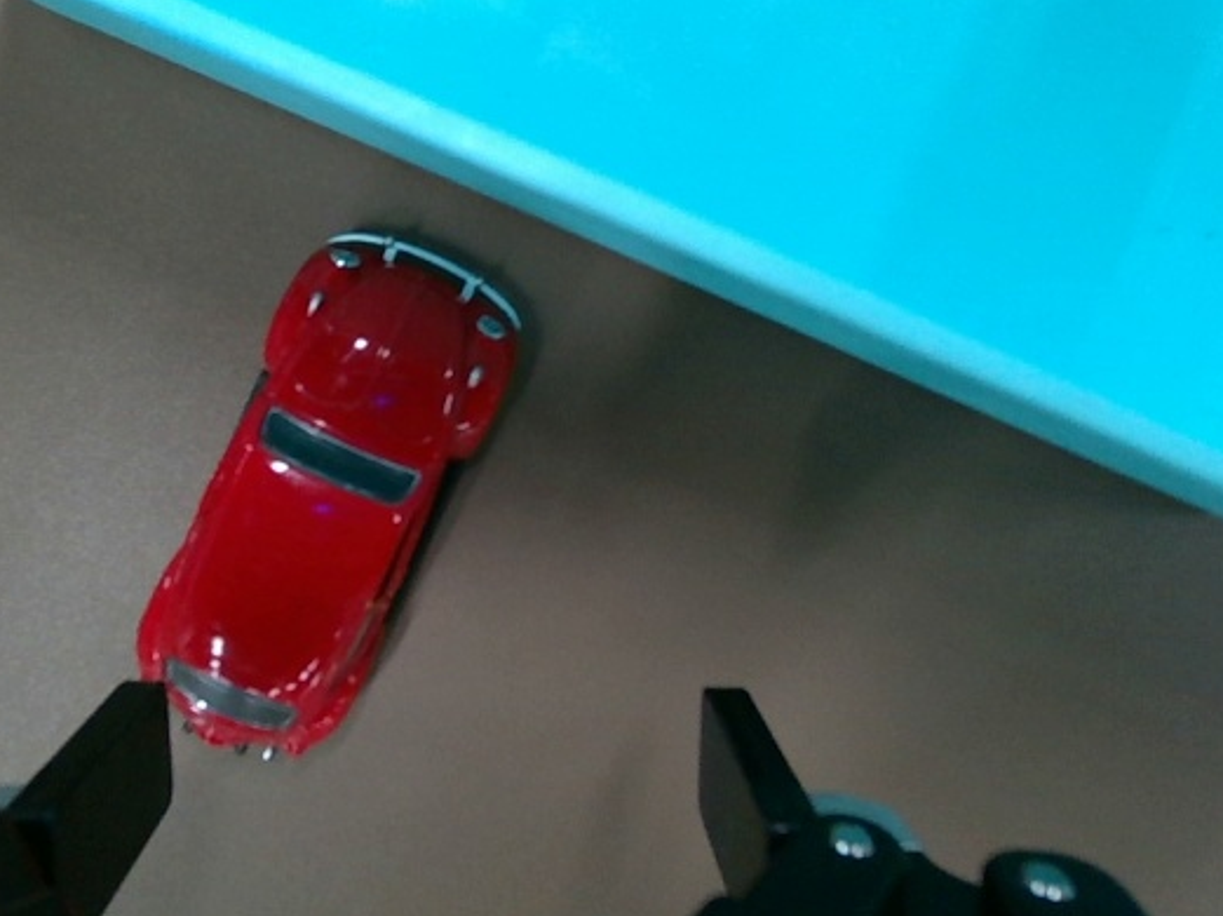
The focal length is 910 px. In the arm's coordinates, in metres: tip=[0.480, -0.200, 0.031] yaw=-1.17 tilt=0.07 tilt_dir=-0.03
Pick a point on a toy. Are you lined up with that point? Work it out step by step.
Toy: at (390, 348)
Spot straight below the gripper: (448, 636)
Error right in the image: about -0.009 m
Error up in the image: about 0.065 m
Image right, in the arm's axes = (cos(yaw), sin(yaw)) = (cos(-1.17), sin(-1.17)) = (0.390, -0.921)
Image up, in the arm's axes = (-sin(yaw), cos(yaw)) = (0.921, 0.390)
Move = error right * image right + error up * image up = -0.009 * (0.390, -0.921) + 0.065 * (0.921, 0.390) = (0.056, 0.034) m
Goal = tip + move = (0.480, -0.200) + (0.056, 0.034) = (0.536, -0.166) m
Distance to move = sqrt(0.056^2 + 0.034^2) = 0.066 m
Lined up (within 0.02 m)? 0.066 >= 0.02, so no
